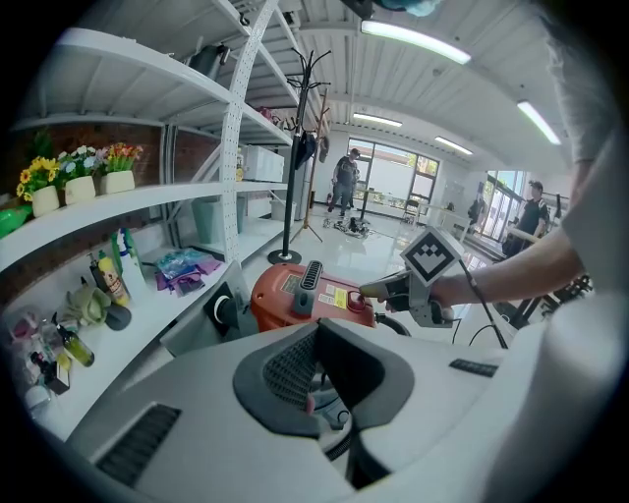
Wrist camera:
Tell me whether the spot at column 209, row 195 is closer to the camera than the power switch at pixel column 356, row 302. no
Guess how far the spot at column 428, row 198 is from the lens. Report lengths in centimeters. about 467.2 centimeters
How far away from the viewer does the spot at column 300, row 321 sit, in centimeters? about 22.5 centimeters
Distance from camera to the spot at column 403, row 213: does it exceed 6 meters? no
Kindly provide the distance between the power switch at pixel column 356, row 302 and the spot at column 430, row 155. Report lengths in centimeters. about 645.3 centimeters
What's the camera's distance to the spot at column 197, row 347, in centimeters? about 20.9 centimeters
